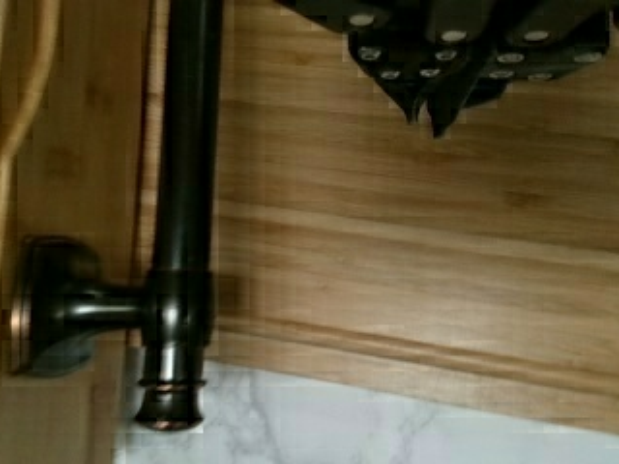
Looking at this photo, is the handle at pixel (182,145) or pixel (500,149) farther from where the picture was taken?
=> Pixel (500,149) is the more distant one.
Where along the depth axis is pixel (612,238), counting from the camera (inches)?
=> 10.6 in.
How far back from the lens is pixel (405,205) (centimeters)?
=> Its depth is about 28.5 cm.
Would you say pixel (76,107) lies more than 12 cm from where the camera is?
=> Yes
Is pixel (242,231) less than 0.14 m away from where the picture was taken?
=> No
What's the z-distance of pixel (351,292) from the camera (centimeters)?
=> About 28.4 cm from the camera.
